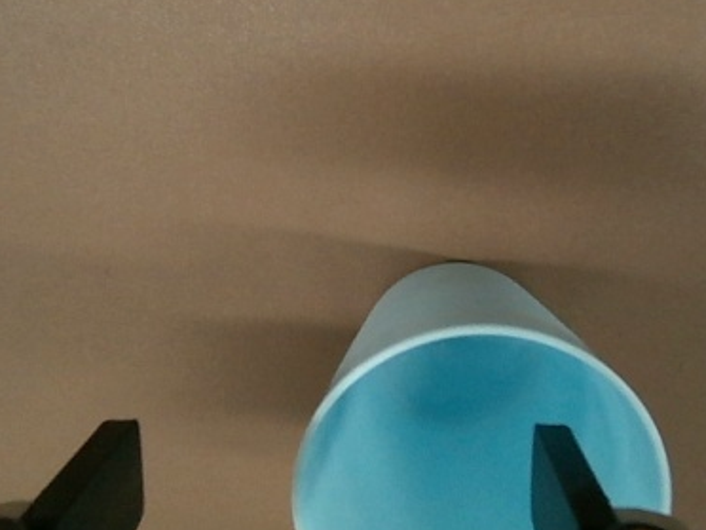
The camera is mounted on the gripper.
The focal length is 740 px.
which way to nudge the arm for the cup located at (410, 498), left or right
right
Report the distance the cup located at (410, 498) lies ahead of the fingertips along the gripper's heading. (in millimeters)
26 millimeters
